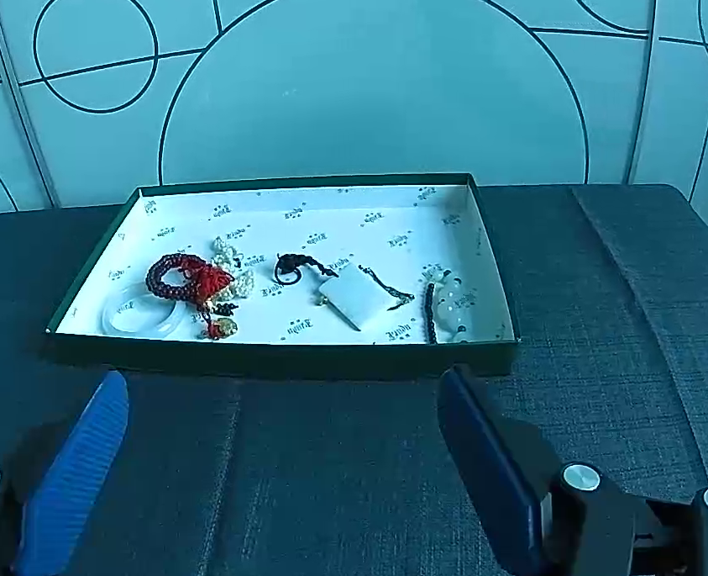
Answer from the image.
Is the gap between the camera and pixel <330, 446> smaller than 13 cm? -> No
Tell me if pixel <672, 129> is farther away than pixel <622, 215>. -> Yes
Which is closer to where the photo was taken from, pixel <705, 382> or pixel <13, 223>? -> Pixel <705, 382>
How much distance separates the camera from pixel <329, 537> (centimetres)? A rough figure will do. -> Approximately 26 cm
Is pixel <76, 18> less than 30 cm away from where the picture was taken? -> No
